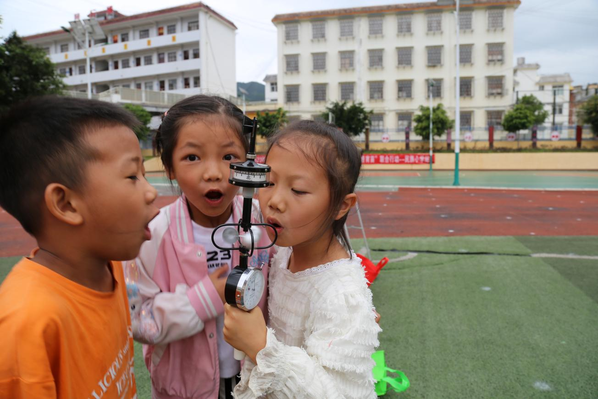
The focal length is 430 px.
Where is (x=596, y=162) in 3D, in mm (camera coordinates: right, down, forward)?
(17394, -2146, 25031)

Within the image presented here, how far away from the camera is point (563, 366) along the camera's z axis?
283cm

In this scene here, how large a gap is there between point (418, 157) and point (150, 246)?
25149 millimetres

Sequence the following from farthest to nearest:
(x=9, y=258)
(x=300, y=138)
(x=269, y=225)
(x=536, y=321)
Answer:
(x=9, y=258) → (x=536, y=321) → (x=300, y=138) → (x=269, y=225)

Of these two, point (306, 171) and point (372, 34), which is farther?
point (372, 34)

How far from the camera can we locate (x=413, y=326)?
3479 mm

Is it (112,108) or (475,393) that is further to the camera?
(475,393)

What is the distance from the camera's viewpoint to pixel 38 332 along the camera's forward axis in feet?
2.71

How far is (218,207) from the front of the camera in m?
1.45

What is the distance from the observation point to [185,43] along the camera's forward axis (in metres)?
36.3

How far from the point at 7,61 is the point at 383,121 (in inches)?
1026

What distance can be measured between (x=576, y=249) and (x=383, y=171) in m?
18.3

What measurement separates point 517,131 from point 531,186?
1755 centimetres

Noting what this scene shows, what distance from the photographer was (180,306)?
1312 mm

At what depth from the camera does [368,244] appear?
21.0 feet

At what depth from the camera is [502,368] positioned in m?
2.83

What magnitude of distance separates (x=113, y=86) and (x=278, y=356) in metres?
43.3

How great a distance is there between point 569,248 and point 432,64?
31213 millimetres

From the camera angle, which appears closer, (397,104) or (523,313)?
(523,313)

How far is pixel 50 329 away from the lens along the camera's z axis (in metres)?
0.85

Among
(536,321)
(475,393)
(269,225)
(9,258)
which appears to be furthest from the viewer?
(9,258)

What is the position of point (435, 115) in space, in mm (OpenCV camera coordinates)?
(9376, -5748, 29312)

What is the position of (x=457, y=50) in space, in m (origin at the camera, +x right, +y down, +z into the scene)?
(6.10, -5.72, 16.42)
